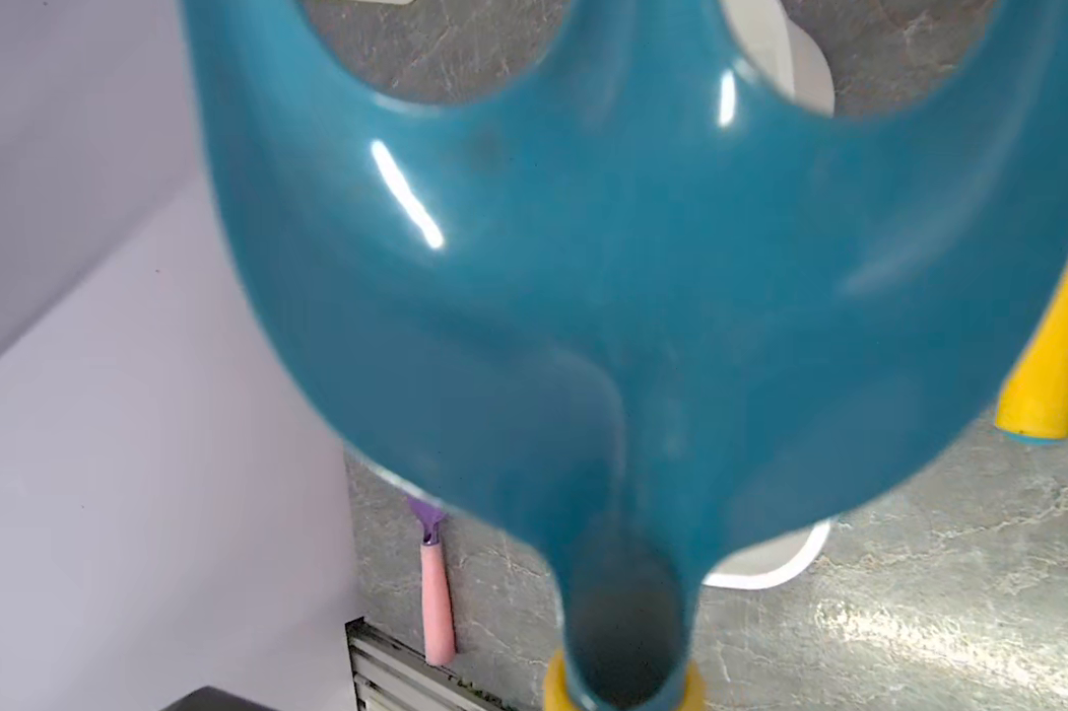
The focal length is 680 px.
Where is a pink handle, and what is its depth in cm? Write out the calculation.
Pixel: (437, 609)
Opposite edges: (435, 543), (440, 664)
Size in the image = sqrt((440 - 435)**2 + (664 - 543)**2) = 121 px
True size ~ 9.8 cm
Depth = focal length * true size / size in the image = 680 * 9.8 / 121 = 55.1 cm
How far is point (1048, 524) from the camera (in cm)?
27.3
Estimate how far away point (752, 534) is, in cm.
6.5
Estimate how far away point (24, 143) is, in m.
0.522
